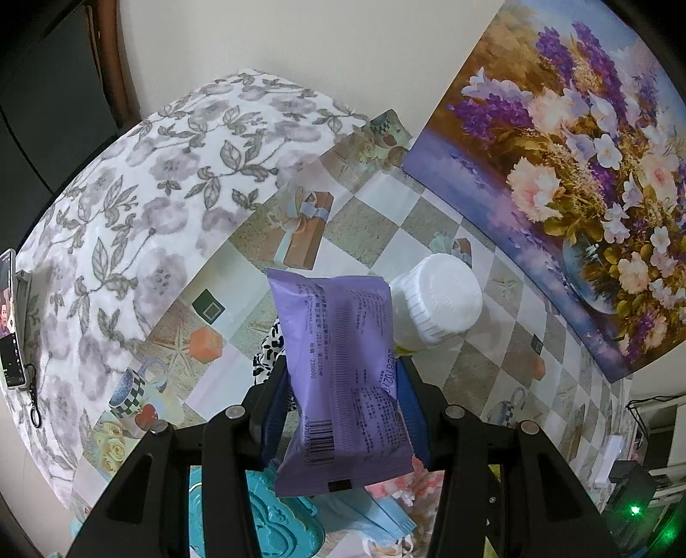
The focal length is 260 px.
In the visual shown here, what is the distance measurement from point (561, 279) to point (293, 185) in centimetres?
37.4

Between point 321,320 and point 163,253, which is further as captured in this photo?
point 163,253

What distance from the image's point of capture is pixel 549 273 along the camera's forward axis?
0.930 ft

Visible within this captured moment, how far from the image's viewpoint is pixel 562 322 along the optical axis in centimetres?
30.2

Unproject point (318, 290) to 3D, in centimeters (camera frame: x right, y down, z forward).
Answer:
(-1.0, -0.2, 10.9)

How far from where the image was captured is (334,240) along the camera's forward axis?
10.17 inches

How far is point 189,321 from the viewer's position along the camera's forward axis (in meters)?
0.197

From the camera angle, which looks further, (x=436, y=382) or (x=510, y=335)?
(x=510, y=335)

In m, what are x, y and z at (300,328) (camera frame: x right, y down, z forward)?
(-0.017, 0.013, 0.104)

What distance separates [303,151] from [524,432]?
1.111ft

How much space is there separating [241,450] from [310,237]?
215 mm

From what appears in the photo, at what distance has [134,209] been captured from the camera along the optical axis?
222 millimetres

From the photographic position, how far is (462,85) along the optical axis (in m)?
0.197

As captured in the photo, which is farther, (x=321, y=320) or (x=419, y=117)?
(x=419, y=117)

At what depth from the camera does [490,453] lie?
0.061 meters

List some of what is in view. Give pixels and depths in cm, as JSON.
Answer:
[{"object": "white bottle", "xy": [437, 301], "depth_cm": 14.2}, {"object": "table", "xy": [386, 223], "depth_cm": 28.0}, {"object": "purple packet", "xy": [343, 378], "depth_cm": 10.1}]

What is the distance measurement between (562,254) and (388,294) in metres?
0.310

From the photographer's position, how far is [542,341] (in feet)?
0.913
